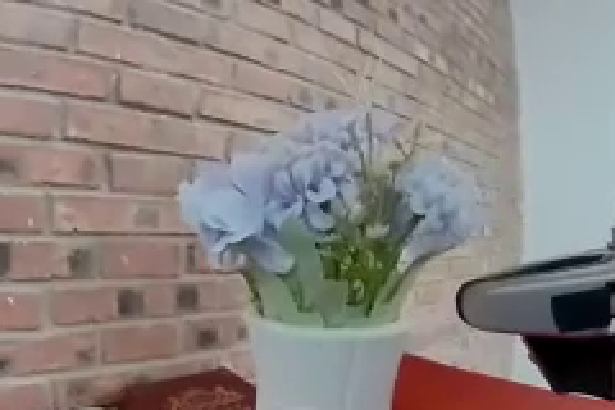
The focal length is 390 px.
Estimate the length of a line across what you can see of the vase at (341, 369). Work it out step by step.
True size ≈ 6.0 cm
Opposite edges: (255, 366), (396, 371)
Size in the image = sqrt((396 - 255)^2 + (371 - 366)^2) = 141 px
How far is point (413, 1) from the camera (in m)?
0.927
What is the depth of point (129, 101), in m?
0.491
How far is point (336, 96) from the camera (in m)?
0.744
